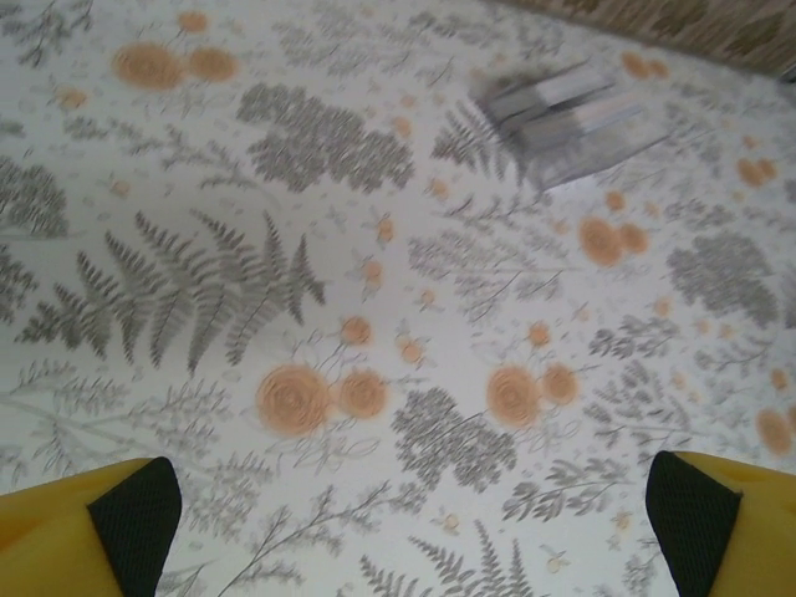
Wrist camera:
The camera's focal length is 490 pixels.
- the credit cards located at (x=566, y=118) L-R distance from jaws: 122mm to the right.
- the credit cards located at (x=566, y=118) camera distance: 368mm.
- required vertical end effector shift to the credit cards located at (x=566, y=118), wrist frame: 35mm up.
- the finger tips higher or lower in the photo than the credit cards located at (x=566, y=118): Lower.
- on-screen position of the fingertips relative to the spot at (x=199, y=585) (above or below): Above.
